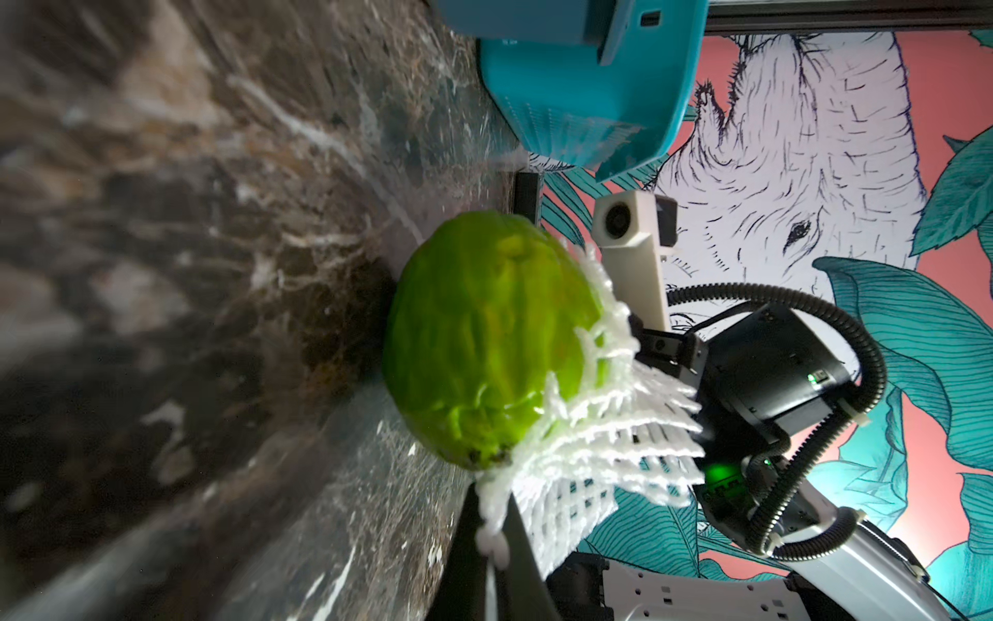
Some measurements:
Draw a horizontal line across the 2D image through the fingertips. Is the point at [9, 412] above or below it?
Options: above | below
above
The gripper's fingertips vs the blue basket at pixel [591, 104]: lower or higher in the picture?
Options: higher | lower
lower
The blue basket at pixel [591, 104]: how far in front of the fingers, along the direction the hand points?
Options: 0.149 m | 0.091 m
0.149 m
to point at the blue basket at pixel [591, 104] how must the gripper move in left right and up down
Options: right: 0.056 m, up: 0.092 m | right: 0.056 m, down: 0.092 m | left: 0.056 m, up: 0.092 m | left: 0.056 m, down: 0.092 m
right: 0.056 m, up: 0.092 m
